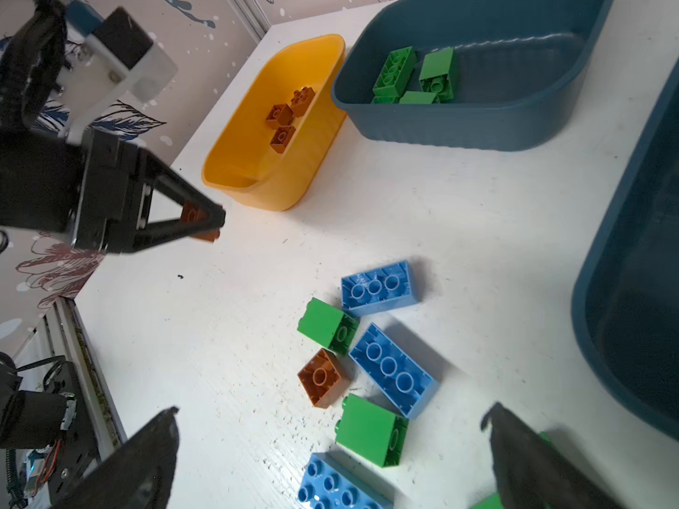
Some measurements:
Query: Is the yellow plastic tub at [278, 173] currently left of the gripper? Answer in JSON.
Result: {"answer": true}
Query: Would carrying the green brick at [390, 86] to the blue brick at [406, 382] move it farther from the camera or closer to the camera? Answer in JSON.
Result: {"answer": "closer"}
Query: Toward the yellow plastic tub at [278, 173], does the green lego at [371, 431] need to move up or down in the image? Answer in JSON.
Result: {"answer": "up"}
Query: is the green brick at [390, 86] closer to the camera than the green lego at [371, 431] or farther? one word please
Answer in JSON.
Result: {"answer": "farther"}
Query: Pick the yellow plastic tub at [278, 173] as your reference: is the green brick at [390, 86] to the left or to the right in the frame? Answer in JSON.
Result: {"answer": "right"}
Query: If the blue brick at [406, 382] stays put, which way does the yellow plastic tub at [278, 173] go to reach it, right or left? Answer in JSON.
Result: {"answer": "right"}
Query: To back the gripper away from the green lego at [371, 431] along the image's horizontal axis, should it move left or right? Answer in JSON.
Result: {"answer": "left"}
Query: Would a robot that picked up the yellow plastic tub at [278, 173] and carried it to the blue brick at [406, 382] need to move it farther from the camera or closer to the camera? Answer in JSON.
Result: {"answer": "closer"}
